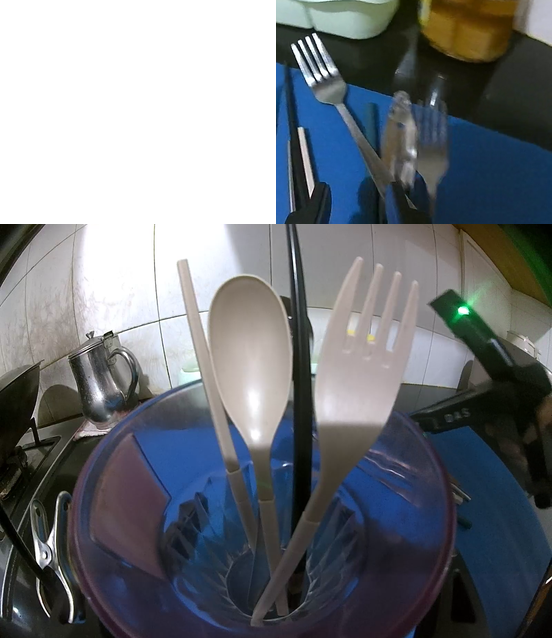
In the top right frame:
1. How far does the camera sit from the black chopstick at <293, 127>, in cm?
17.3 cm
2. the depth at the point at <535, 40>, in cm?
26.4 cm
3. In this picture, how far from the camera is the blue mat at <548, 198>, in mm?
169 mm
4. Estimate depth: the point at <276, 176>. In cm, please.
15.4 cm
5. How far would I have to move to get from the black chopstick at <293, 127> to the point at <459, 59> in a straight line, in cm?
14.7 cm
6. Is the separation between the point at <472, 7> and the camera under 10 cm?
no
